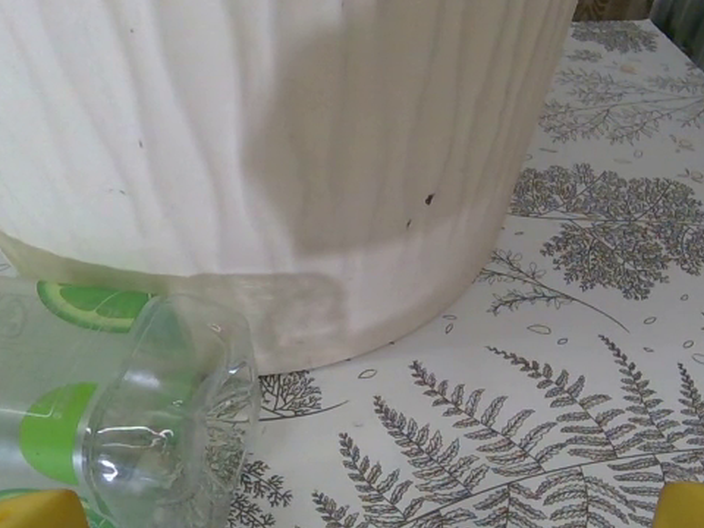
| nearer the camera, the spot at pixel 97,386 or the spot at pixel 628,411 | spot at pixel 97,386 |
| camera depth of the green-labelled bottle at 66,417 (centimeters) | 12.4 |
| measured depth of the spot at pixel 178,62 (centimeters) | 10.7 |
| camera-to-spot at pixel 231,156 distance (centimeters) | 12.6 |
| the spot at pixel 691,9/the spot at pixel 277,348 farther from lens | spot at pixel 691,9 |
